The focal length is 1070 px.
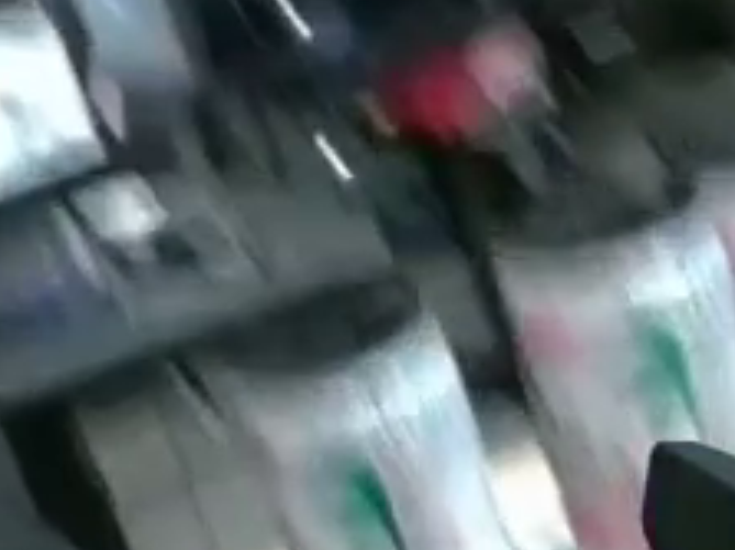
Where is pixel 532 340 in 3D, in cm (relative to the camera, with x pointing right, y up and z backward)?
(4.2, -1.8, -29.7)

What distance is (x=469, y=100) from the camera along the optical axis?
2.737 m

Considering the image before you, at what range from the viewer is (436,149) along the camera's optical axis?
9.002 ft

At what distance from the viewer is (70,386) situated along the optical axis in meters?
0.956

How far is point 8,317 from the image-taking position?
3.424ft

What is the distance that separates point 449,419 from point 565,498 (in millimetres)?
63

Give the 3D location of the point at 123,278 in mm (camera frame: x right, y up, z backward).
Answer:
(-267, -3, -1134)

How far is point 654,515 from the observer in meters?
0.114

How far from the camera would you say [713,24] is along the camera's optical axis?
2.465m

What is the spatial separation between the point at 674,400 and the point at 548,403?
3.2 centimetres

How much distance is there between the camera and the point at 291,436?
0.856ft

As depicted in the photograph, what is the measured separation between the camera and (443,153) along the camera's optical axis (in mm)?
2750

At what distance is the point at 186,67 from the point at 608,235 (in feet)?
2.530

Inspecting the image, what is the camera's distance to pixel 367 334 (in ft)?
0.939

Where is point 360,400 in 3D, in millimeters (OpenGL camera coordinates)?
(-3, -30, -258)
